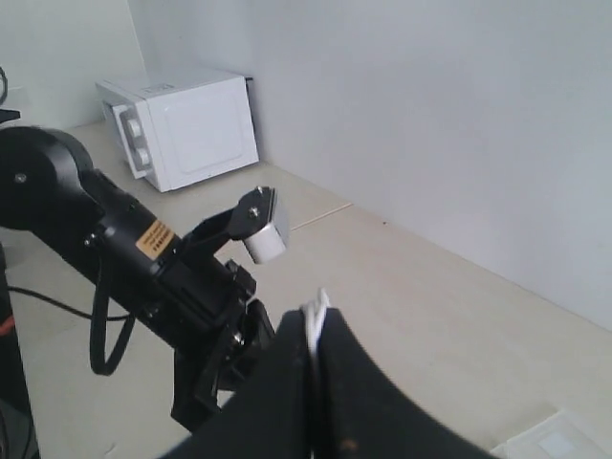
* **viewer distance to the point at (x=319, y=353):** 9.6 centimetres
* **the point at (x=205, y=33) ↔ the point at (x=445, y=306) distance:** 110.8 centimetres
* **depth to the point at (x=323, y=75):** 101.7 centimetres
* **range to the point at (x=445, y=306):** 74.6 centimetres
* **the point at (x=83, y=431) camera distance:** 61.6 centimetres
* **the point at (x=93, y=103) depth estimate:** 204.1 centimetres
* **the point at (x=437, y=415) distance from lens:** 57.6 centimetres
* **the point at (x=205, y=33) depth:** 144.0 centimetres
